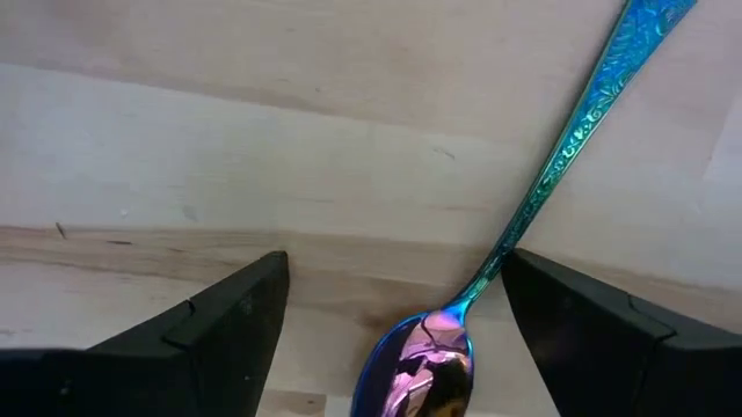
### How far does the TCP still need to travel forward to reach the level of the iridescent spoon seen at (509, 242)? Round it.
1cm in the pointing direction.

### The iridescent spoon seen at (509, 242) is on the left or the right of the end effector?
Right!

